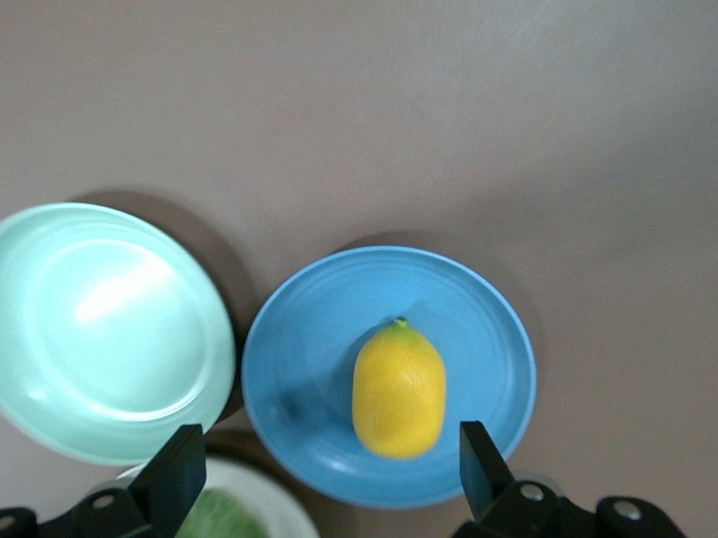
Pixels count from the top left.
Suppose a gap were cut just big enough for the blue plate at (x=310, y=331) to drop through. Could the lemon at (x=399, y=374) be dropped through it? yes
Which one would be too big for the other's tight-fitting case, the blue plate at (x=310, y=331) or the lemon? the blue plate
